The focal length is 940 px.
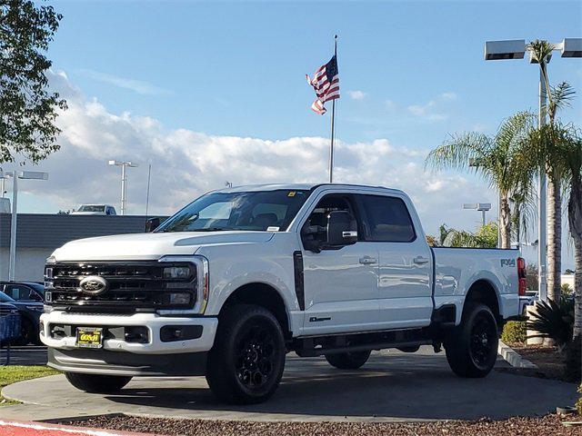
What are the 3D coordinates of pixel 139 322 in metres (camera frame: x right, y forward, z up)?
(-1.39, 8.62, -0.97)

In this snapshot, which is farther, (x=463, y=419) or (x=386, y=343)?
(x=386, y=343)

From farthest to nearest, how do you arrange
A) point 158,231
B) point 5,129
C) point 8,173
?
point 8,173 → point 5,129 → point 158,231

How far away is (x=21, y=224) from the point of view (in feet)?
169

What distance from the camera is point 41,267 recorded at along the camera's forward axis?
51.6 m

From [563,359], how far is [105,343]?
330 inches

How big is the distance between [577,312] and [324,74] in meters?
19.4

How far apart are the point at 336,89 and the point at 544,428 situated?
25.5 m

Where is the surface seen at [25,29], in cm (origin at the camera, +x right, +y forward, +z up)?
(-647, 2288, 461)

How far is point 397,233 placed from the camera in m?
11.5

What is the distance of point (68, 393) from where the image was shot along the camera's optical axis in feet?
33.8

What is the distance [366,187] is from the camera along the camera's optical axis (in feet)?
37.3

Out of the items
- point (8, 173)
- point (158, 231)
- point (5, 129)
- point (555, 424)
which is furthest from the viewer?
point (8, 173)

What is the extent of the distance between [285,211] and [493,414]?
120 inches

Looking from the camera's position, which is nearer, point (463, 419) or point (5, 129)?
point (463, 419)

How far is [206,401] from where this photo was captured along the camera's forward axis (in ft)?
31.3

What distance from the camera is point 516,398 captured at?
33.9ft

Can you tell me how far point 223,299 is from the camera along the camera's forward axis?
8930 mm

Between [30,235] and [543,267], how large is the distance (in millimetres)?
36380

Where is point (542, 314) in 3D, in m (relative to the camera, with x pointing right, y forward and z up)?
(4.51, 16.80, -1.74)

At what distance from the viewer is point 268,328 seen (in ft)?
30.5

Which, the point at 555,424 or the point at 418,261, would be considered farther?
the point at 418,261

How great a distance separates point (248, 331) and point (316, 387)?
2.27m
